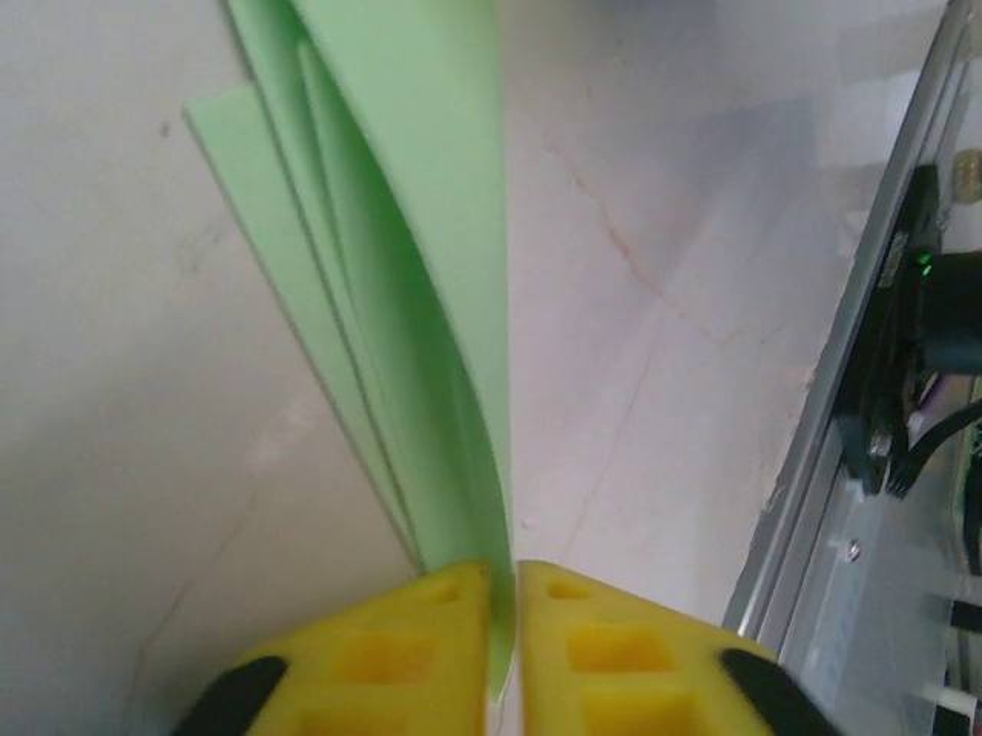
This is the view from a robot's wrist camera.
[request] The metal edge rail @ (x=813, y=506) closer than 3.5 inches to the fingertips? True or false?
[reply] false
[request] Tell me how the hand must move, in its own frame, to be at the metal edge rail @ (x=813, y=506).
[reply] right by 5.0 inches / down by 3.3 inches / forward by 5.0 inches
